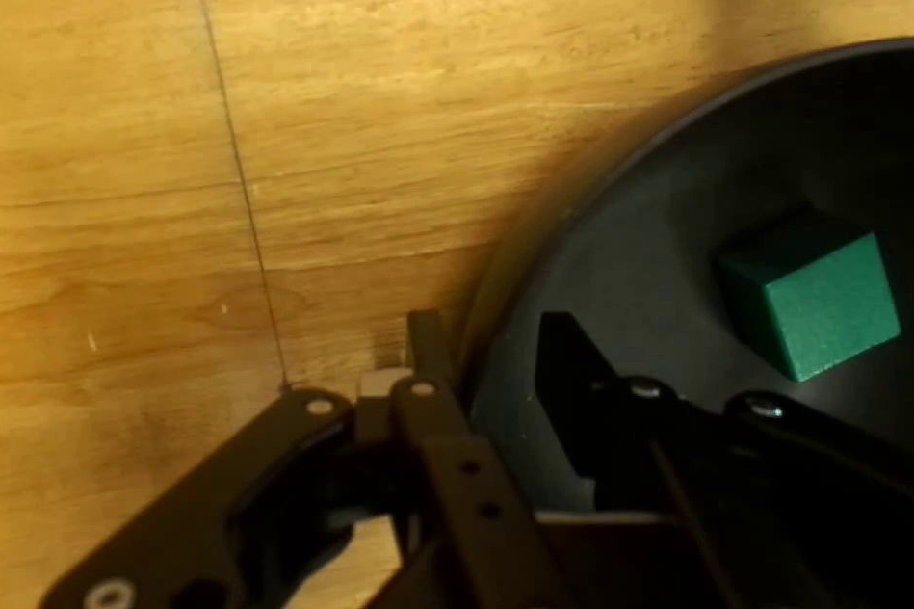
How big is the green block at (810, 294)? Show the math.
Physical span ≈ 4.1 cm
Edges: (776, 217), (840, 363)
Apparent span = √((840 − 776)² + (363 − 217)²) = 159 px
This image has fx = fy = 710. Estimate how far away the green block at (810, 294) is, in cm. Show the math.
Distance from the camera = focal length × physical span ÷ apparent span = 710 × 4.1 ÷ 159 = 18.3 cm
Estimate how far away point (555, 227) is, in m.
0.143
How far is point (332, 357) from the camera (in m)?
0.200
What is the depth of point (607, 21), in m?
0.186
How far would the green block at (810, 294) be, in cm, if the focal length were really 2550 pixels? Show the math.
Distance from the camera = focal length × physical span ÷ apparent span = 2550 × 4.1 ÷ 159 = 65.8 cm
